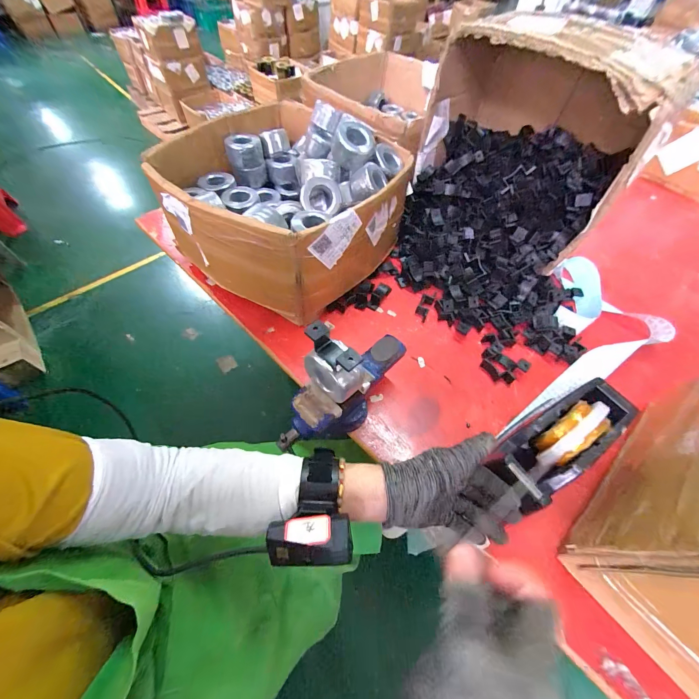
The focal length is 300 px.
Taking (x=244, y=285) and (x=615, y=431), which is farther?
(x=244, y=285)

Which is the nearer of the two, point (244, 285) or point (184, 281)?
point (244, 285)

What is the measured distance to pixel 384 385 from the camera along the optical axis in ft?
1.502

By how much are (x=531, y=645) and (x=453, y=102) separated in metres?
0.802

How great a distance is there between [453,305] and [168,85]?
2.612m

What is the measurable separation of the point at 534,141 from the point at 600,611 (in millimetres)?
720

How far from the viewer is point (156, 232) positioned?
618 millimetres

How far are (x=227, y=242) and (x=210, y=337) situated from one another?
1246mm

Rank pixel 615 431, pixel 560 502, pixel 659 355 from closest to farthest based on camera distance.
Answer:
pixel 615 431 < pixel 560 502 < pixel 659 355

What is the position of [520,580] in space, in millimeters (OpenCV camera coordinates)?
(112, 150, 197)

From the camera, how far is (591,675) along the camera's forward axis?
0.959 ft

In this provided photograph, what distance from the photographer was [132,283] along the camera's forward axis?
1.487m

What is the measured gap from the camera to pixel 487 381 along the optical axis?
478 mm

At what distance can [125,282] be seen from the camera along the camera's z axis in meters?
1.478

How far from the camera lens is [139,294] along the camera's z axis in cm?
148.1

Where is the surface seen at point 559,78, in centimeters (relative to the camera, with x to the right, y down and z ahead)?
(39.7, -51.2, 57.2)

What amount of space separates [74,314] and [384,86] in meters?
1.598

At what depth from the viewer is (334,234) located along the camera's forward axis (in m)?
0.403

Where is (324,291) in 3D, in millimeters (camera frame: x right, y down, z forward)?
(-38, -89, 470)

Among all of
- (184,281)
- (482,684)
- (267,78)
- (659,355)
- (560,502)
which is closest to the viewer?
(482,684)

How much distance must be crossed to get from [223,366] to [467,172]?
1135 millimetres

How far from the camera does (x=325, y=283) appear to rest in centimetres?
45.9

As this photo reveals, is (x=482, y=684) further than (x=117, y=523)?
No
